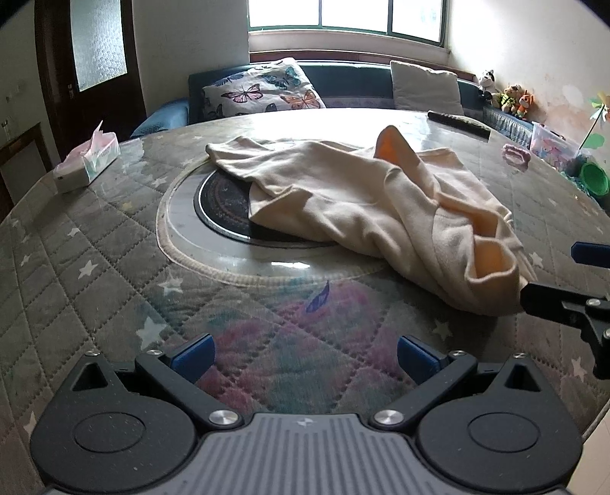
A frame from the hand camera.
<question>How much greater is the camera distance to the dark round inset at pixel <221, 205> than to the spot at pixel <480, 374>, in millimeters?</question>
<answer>About 203 millimeters.</answer>
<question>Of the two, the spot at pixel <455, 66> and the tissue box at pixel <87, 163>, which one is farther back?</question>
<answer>The spot at pixel <455, 66> is the more distant one.</answer>
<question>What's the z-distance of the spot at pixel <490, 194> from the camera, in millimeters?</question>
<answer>About 280 millimeters from the camera.</answer>
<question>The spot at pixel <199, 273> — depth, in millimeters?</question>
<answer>I'd say 205 millimeters.</answer>
